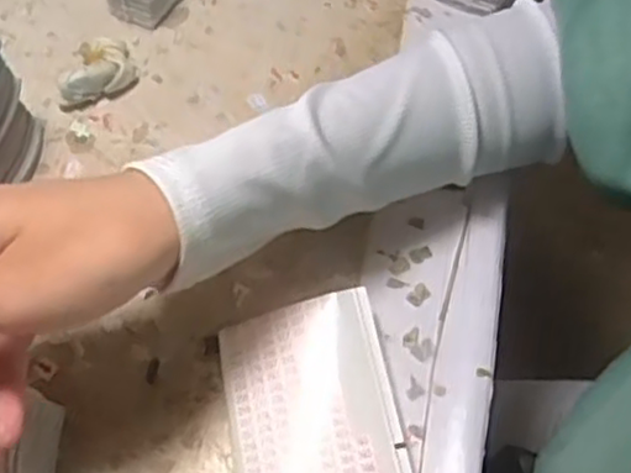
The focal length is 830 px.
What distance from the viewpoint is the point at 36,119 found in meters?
0.425

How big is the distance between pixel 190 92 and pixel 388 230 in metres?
0.130

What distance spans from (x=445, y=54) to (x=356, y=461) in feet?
0.555

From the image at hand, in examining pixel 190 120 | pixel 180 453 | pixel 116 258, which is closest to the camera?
pixel 116 258

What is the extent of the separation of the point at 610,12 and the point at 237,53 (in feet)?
0.660

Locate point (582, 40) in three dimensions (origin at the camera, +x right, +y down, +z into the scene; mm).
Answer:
(113, -83, 339)

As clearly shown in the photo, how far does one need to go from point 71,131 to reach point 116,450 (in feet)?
0.526

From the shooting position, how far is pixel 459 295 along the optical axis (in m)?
0.383

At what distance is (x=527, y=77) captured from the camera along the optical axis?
1.162 ft

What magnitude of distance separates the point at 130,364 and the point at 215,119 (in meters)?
0.131

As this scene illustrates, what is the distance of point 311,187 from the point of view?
0.310 m

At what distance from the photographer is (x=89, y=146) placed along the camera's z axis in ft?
1.385

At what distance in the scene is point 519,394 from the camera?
0.578 metres

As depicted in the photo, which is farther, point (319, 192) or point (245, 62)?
point (245, 62)

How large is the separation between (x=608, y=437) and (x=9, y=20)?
0.365m

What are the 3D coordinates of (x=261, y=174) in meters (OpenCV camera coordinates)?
(-0.019, -0.022, 0.295)

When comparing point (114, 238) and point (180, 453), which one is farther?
point (180, 453)

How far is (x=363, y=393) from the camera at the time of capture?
34.4 cm

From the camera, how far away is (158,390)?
36.8 cm

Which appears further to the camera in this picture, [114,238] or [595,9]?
[595,9]

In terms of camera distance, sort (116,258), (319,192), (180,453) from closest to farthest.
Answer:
(116,258) → (319,192) → (180,453)

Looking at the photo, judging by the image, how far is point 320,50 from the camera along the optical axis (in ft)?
1.456

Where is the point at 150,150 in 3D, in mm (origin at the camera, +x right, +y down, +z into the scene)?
(-82, -44, 418)
